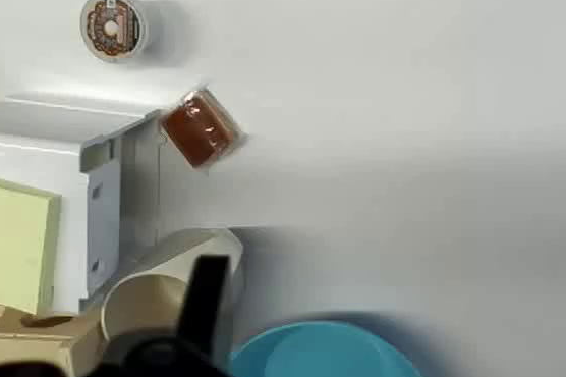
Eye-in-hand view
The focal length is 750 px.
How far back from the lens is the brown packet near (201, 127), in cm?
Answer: About 56.5cm.
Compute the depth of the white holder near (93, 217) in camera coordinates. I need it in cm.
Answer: 47.4cm, roughly.
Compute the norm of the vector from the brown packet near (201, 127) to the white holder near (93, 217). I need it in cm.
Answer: I'd say 12.6cm.
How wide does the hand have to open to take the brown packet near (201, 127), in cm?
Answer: About 4.9cm, judging by the image.
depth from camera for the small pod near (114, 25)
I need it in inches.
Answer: About 20.5in from the camera.
